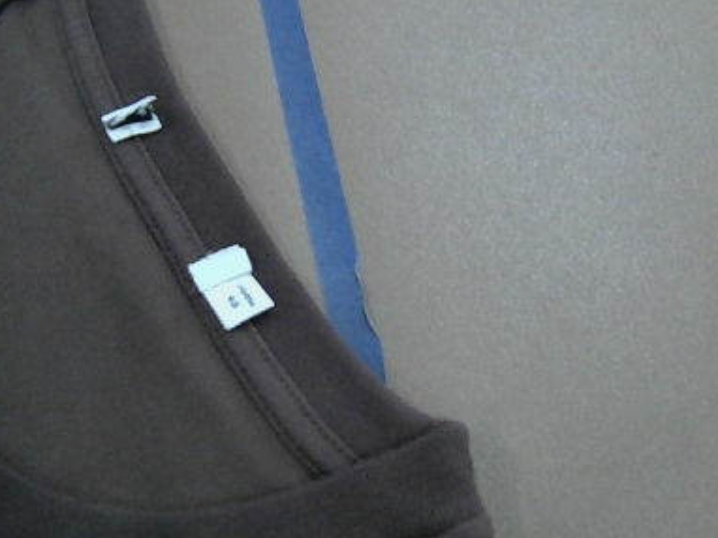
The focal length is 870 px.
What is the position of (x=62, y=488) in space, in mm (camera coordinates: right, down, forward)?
(-62, 46, 179)

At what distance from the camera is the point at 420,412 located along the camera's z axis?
18.0 cm

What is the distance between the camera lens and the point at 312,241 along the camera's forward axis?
8.00 inches

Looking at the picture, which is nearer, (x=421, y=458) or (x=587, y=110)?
(x=421, y=458)

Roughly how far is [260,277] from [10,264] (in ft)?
0.198

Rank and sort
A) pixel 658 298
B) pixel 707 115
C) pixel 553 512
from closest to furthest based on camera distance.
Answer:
pixel 553 512 → pixel 658 298 → pixel 707 115

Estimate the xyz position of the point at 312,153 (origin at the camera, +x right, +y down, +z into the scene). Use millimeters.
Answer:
(-11, -28, 215)

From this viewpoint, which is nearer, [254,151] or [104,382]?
[104,382]

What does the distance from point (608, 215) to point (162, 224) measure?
10.4cm

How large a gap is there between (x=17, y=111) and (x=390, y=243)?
10.4 cm

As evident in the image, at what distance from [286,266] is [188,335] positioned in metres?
0.027

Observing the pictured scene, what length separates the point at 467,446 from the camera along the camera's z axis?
174mm

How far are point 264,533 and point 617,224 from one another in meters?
0.105

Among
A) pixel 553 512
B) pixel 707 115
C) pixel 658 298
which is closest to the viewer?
pixel 553 512

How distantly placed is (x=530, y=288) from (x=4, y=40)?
0.508ft

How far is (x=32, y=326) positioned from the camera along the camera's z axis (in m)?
0.197

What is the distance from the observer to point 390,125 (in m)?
0.217

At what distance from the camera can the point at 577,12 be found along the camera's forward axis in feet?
0.754

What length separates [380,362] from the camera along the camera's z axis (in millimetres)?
189

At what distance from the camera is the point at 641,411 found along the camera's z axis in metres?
0.181

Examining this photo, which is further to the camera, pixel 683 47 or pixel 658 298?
pixel 683 47

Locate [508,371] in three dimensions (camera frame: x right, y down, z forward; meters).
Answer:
(0.032, 0.022, 0.186)

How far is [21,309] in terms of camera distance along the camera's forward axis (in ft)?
0.652
